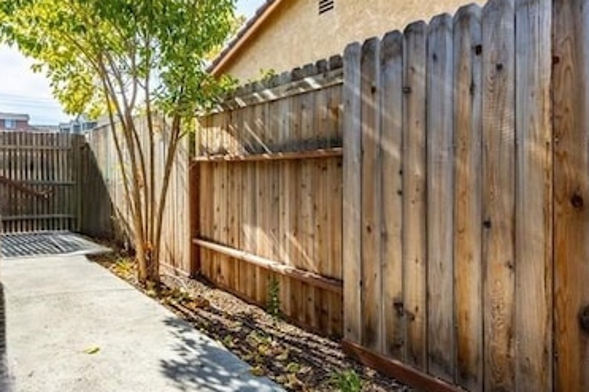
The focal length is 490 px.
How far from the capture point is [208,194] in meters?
5.47

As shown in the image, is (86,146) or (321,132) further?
(86,146)

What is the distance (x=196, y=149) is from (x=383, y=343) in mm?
3168

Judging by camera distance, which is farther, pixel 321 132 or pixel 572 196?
pixel 321 132

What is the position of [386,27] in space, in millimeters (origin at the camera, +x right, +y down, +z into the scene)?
(1204, -2292, 6878)

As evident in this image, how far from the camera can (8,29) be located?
442 cm

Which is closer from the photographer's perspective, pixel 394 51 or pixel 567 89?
pixel 567 89

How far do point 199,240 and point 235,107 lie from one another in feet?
5.56

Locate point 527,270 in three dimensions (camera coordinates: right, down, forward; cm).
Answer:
(105, 34, 253)

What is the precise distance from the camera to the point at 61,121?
36.0 m

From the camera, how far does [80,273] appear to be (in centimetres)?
576

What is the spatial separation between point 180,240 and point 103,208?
3.37m

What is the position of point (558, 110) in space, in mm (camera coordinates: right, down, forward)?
(1137, -386, 2389)

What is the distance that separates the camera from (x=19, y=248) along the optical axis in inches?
294

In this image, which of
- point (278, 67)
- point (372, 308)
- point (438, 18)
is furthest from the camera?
point (278, 67)

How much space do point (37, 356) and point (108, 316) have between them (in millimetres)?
959

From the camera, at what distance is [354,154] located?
3.45m

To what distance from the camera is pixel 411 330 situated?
3.13 metres

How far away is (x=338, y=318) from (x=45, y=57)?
398 centimetres

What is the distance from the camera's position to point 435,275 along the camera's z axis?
2973mm

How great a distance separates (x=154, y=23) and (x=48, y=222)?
22.5 feet

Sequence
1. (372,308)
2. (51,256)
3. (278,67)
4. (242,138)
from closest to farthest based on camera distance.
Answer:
1. (372,308)
2. (242,138)
3. (51,256)
4. (278,67)

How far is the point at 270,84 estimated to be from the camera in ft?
14.2
